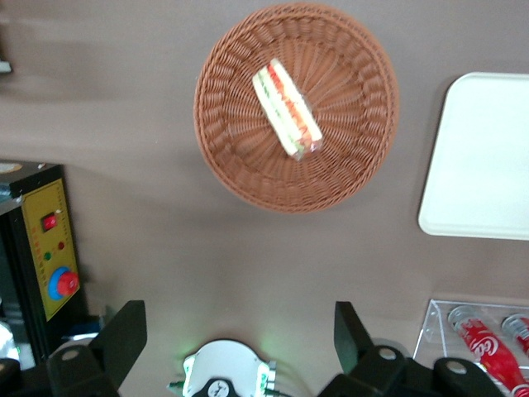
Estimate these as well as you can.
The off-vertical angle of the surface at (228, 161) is 31 degrees.
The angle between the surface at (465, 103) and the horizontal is 1 degree.
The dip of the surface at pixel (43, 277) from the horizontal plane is 87 degrees.
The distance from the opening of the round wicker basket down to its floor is 4.6 cm.
